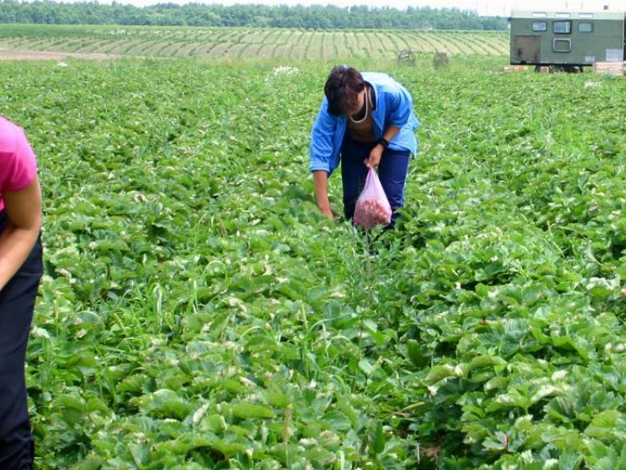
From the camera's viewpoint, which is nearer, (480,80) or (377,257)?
(377,257)

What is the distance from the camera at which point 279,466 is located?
3.56m

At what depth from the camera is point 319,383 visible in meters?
4.69

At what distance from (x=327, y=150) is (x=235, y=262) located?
1463mm

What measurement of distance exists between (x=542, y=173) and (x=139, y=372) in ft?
21.1

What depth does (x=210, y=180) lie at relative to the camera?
9.95 m

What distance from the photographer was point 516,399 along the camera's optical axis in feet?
13.1

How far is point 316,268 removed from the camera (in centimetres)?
675

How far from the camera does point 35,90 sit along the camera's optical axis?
23.1 m

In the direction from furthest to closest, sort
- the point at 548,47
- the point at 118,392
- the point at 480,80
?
1. the point at 548,47
2. the point at 480,80
3. the point at 118,392

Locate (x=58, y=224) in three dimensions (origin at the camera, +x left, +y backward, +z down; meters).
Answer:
(1.62, -7.23, -0.06)

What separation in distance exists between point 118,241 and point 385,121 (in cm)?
192

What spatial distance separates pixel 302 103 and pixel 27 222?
16.8 meters

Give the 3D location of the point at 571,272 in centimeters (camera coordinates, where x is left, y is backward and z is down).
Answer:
(-147, -605, 21)

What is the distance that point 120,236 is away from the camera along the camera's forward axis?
275 inches

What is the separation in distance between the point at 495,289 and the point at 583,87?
23.3m

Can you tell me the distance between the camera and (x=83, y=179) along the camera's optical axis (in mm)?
10406

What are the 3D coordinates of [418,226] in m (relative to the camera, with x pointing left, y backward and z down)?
(-0.77, -7.83, -0.06)

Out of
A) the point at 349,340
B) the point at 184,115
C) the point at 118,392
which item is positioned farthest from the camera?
the point at 184,115

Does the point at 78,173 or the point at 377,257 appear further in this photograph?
the point at 78,173

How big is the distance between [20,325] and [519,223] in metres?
4.53

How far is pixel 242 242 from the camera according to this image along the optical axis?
6.71m
